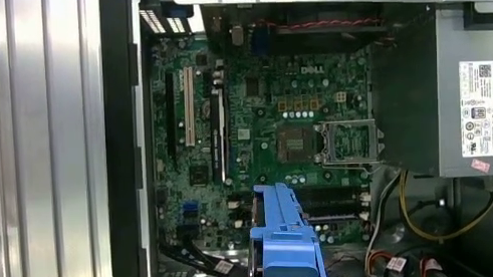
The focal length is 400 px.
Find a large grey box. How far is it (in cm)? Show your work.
Location: (453, 83)
Opposite edges: (448, 7), (456, 176)
Apparent span = √((456 − 448)² + (176 − 7)²) = 169 px
True span ≈ 13.6 cm
Distance = focal length × true span ÷ apparent span = 400 × 13.6 ÷ 169 = 32.2 cm
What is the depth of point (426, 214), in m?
0.477
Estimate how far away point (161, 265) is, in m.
0.447
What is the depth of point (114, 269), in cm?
28.9
